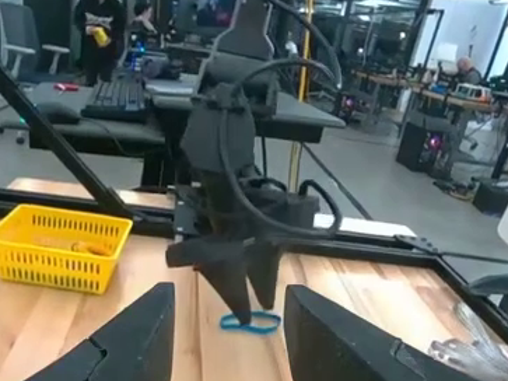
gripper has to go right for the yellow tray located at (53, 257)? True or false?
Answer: False.
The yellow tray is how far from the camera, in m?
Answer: Approximately 0.513 m.
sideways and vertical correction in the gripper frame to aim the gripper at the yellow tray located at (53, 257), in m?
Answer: Left: 0.172 m, down: 0.161 m.
